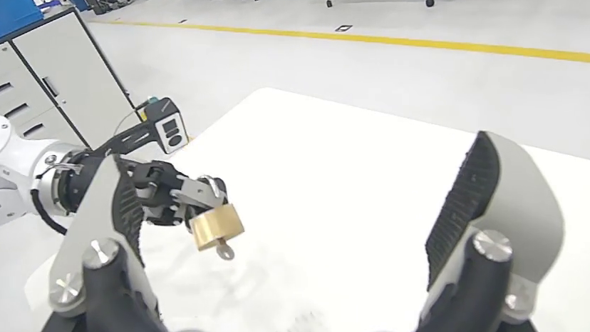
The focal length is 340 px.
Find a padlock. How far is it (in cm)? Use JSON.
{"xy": [216, 225], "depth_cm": 31.5}
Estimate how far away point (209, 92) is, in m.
2.818
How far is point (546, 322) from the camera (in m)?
0.297
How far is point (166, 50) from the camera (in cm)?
414.8
